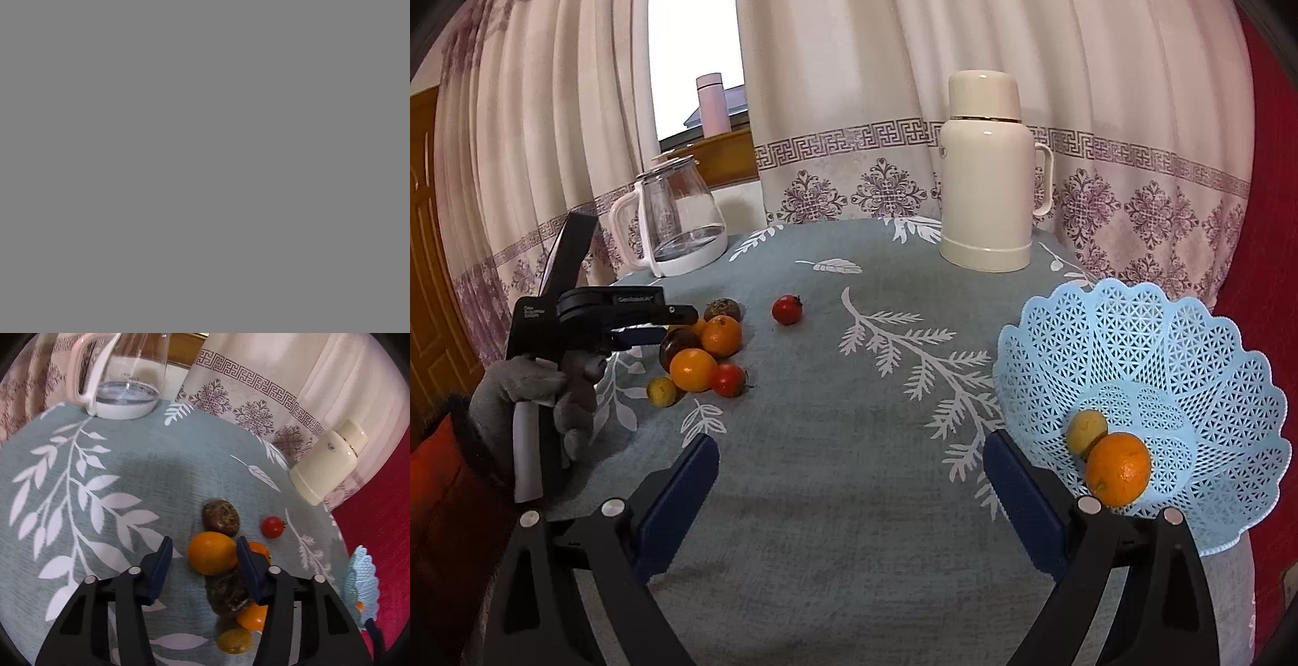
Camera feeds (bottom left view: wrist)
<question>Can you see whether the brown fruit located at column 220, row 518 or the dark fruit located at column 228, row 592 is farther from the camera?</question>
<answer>Seen from the camera, of the brown fruit located at column 220, row 518 and the dark fruit located at column 228, row 592 the further one is the brown fruit.</answer>
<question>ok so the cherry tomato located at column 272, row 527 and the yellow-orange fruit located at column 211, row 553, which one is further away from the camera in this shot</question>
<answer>Looking at the cherry tomato located at column 272, row 527 and the yellow-orange fruit located at column 211, row 553, the one further back is the cherry tomato.</answer>
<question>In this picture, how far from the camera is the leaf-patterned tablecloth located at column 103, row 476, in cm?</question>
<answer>In this image, the depth of the leaf-patterned tablecloth located at column 103, row 476 is roughly 13.9 cm.</answer>
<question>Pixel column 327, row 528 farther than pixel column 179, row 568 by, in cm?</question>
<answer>In this image, pixel column 327, row 528 is behind pixel column 179, row 568 by roughly 17.7 cm.</answer>
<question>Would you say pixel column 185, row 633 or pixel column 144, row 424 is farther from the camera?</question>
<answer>Looking at pixel column 185, row 633 and pixel column 144, row 424, the one further back is pixel column 144, row 424.</answer>
